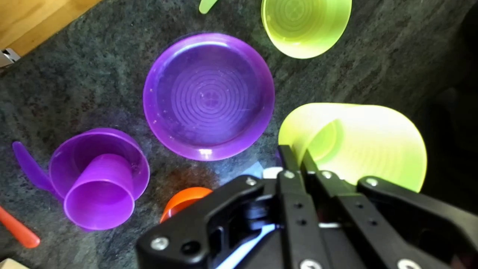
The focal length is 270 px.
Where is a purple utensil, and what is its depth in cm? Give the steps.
Location: (31, 168)
Opposite edges: (12, 146), (49, 192)
Size in the image = √((49 − 12)² + (192 − 146)²) = 59 px
True size ≈ 7.9 cm
Distance = focal length × true size / size in the image = 270 × 7.9 / 59 = 36.2 cm
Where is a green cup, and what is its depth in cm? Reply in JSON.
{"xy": [377, 145], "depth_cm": 19.0}
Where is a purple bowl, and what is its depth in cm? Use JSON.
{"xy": [69, 157], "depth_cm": 37.3}
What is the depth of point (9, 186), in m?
0.380
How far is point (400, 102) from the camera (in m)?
0.499
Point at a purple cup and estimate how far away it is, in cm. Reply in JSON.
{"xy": [101, 203], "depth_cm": 38.0}
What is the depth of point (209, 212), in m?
0.099
